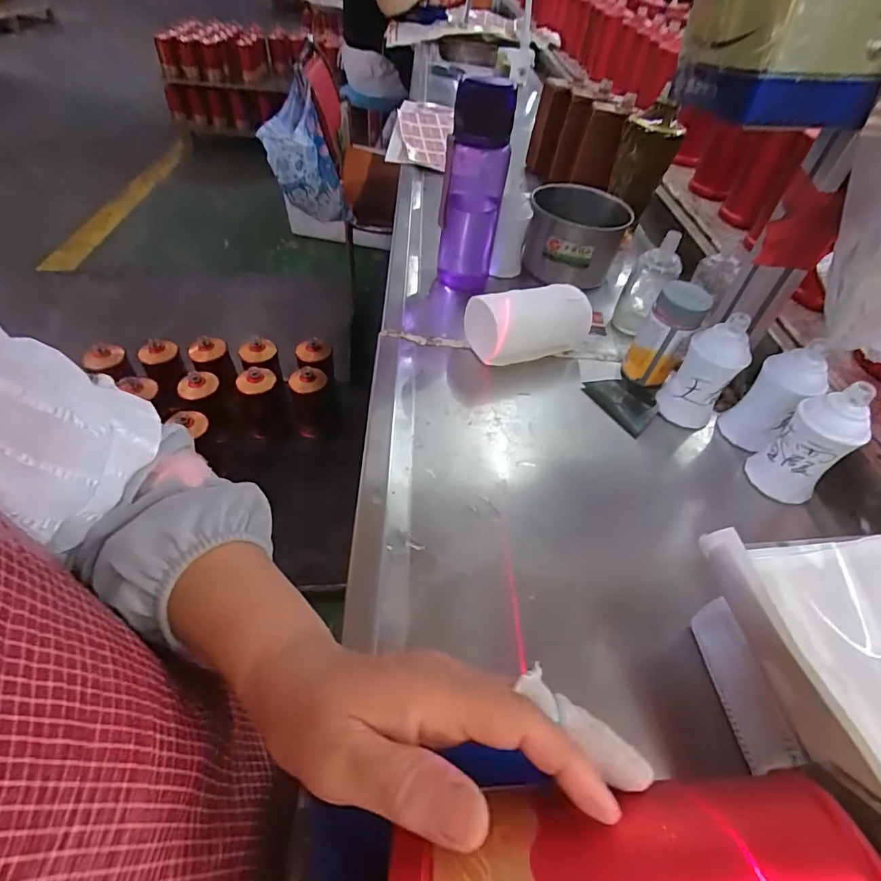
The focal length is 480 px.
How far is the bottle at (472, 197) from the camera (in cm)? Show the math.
Edges: (489, 76), (460, 292)
Physical size ≈ 26.8 cm
Apparent size = √((489 − 460)² + (292 − 76)²) = 218 px
Distance = focal length × physical size / apparent size = 480 × 26.8 / 218 = 59.0 cm
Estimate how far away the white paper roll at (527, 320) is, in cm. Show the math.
Edges: (464, 333), (592, 314)
Physical size ≈ 14.9 cm
Apparent size = √((592 − 464)² + (333 − 314)²) = 129 px
Distance = focal length × physical size / apparent size = 480 × 14.9 / 129 = 55.4 cm
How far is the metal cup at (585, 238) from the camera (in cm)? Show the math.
Edges: (528, 226), (632, 226)
Physical size ≈ 14.5 cm
Apparent size = 632 − 528 = 104 px
Distance = focal length × physical size / apparent size = 480 × 14.5 / 104 = 66.9 cm
